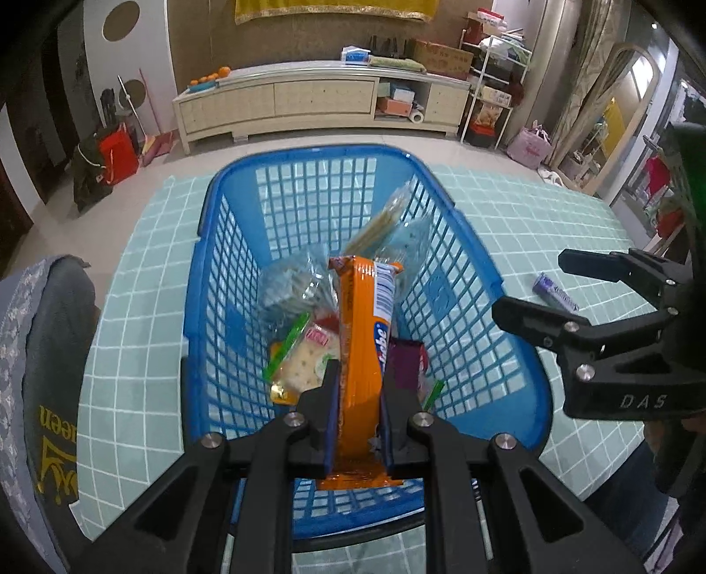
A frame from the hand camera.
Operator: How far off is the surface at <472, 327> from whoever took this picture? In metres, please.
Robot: 0.167
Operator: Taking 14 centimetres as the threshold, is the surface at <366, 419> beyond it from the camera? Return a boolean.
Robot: false
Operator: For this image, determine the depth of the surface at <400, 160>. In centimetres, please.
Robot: 21.8
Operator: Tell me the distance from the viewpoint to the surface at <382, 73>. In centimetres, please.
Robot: 105.9
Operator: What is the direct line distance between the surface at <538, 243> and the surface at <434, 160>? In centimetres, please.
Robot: 110.6
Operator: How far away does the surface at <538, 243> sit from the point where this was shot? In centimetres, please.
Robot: 36.1
